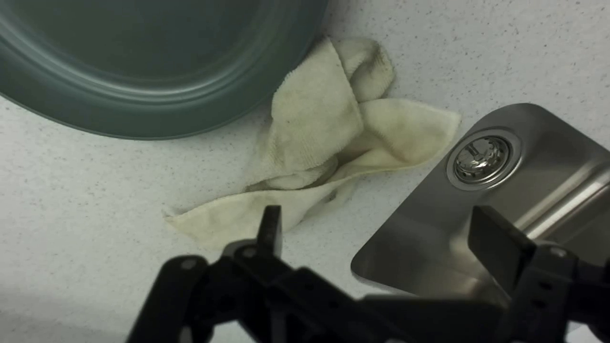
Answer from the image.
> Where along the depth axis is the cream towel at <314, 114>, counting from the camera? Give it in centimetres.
roughly 23.5 cm
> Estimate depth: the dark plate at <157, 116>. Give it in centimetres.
roughly 25.7 cm
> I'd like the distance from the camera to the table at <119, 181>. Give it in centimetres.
roughly 31.3 cm
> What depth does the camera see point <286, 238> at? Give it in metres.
roughly 0.370 m
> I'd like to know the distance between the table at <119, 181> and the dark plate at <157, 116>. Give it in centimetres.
roughly 9.4 cm
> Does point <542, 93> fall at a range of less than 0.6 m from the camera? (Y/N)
Y
